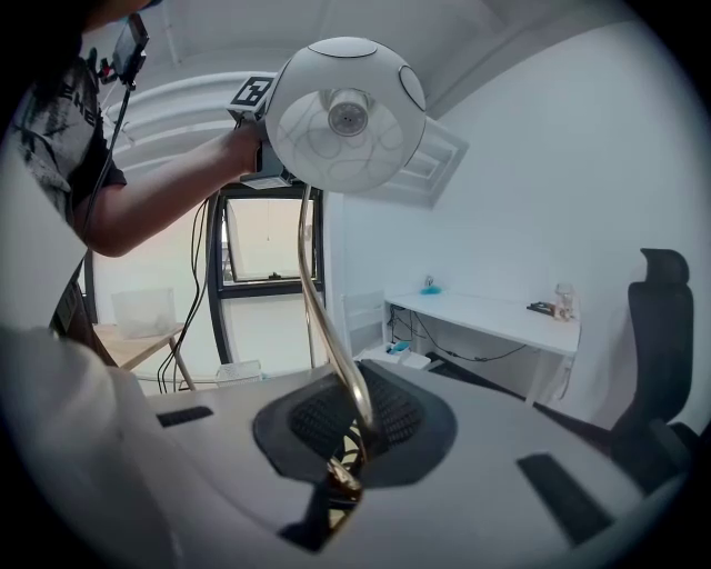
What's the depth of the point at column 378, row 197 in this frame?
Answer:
About 1.26 metres
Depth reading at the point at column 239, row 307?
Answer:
About 1.23 metres
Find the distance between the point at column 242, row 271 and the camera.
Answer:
About 1.39 metres
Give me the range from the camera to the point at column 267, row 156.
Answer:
About 0.18 metres
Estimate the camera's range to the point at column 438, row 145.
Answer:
About 1.09 metres
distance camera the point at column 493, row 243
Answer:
About 0.97 metres
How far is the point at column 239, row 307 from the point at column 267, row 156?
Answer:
About 1.42 metres
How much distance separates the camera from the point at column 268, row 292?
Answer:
About 1.30 metres
